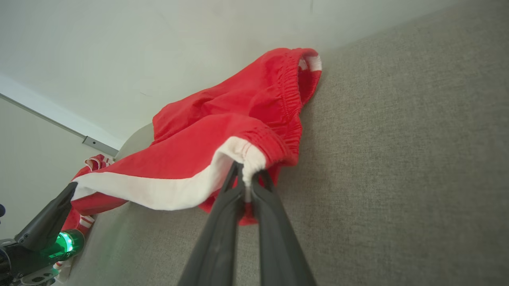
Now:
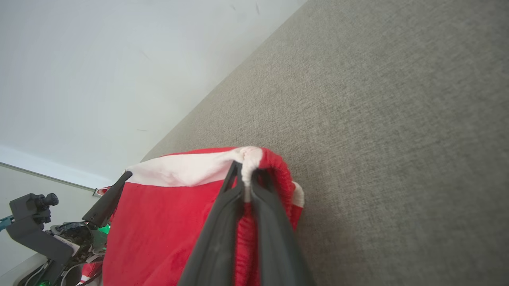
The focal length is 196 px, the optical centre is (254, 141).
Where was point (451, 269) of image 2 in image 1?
on the gripper
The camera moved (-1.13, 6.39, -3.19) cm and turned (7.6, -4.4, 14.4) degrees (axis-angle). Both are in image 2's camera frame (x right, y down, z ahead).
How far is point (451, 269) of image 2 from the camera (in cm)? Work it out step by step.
Match in image 1: it moves with the camera, so can't triangulate
Estimated depth ≈ 7.0 cm
